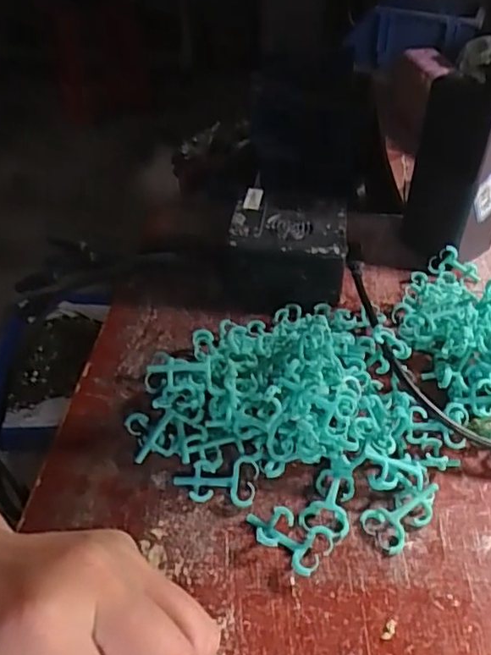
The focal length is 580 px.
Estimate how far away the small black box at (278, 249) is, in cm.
39.3
